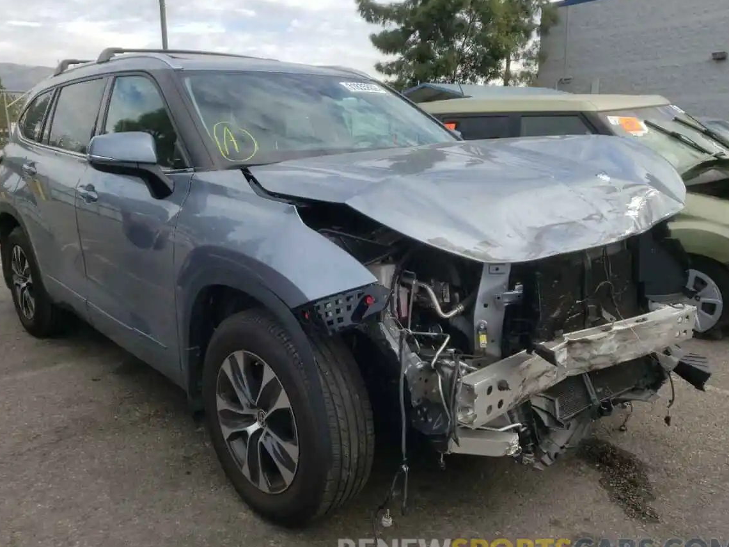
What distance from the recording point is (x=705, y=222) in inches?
196

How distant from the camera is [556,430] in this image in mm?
2728

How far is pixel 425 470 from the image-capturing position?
3240mm

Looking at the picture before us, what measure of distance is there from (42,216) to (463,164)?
290 cm

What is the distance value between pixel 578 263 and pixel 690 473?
1.31m

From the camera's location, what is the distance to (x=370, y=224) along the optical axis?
102 inches

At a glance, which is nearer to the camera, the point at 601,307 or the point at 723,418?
the point at 601,307

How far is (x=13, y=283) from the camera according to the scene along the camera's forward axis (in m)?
5.29

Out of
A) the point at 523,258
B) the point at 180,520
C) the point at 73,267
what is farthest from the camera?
the point at 73,267

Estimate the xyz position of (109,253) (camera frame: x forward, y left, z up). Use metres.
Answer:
(3.53, 1.34, 0.11)

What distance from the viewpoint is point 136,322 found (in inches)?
136

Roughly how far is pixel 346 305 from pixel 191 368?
3.73 feet

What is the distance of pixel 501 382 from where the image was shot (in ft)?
7.69

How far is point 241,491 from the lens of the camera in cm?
289

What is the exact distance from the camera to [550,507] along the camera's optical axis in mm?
2968

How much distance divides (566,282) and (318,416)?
112cm

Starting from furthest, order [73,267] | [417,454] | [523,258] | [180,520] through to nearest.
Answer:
[73,267] → [417,454] → [180,520] → [523,258]

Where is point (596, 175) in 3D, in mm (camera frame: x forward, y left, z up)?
(2947, -998, 421)

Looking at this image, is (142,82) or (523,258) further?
(142,82)

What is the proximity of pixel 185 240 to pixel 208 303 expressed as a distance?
291 millimetres

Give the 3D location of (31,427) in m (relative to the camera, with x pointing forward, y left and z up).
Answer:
(3.67, 1.82, -0.84)

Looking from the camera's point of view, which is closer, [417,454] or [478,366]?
[478,366]

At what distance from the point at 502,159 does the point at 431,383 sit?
1242 mm
